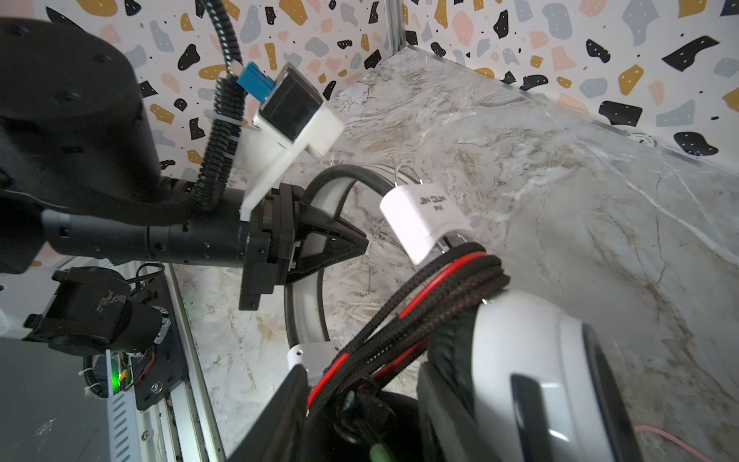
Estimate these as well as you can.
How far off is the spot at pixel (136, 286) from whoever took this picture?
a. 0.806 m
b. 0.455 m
b
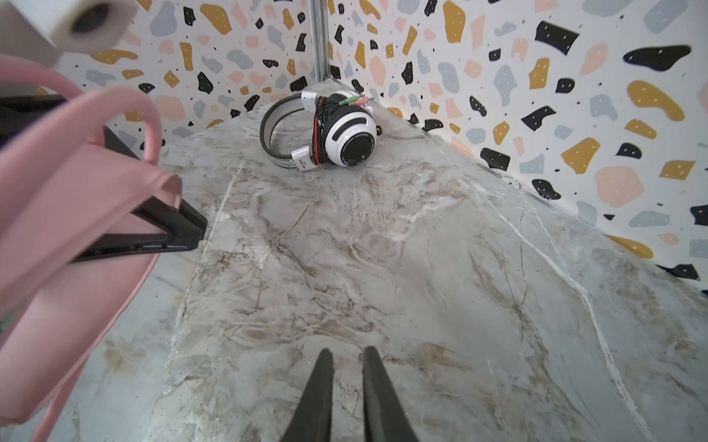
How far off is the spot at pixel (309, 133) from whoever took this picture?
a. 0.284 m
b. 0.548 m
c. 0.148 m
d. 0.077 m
b
